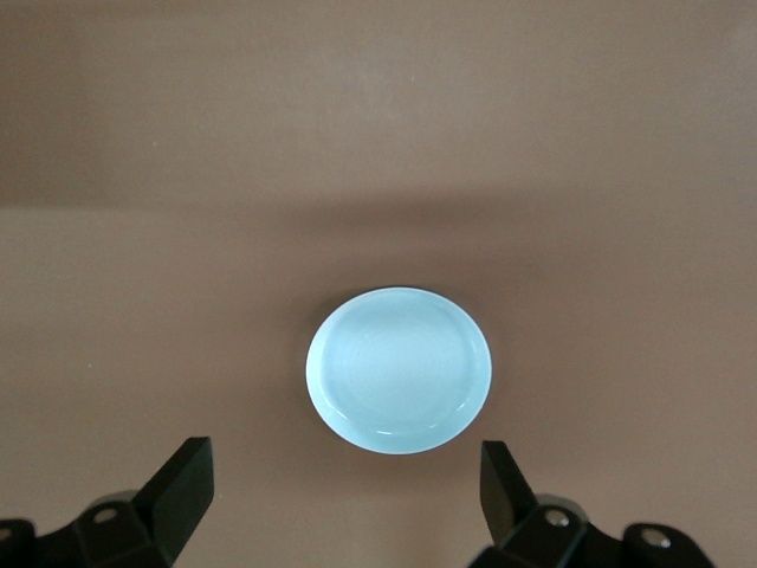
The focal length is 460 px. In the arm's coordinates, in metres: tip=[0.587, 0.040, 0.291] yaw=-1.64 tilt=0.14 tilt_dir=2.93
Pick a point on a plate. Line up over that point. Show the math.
Plate: at (398, 369)
Spot straight below the gripper: (373, 271)
Gap right in the image: about 0.024 m
Gap up in the image: about -0.105 m
Image right, in the arm's axes = (cos(yaw), sin(yaw)) = (cos(-1.64), sin(-1.64)) = (-0.069, -0.998)
Image up, in the arm's axes = (-sin(yaw), cos(yaw)) = (0.998, -0.069)
Move = gap right * image right + gap up * image up = 0.024 * (-0.069, -0.998) + (-0.105) * (0.998, -0.069) = (-0.106, -0.017) m
Target = tip + move = (0.587, 0.040) + (-0.106, -0.017) = (0.481, 0.023) m
Length of the move = sqrt((-0.106)^2 + (-0.017)^2) = 0.107 m
Lined up to begin with (within 0.02 m)? 0.107 >= 0.02, so no
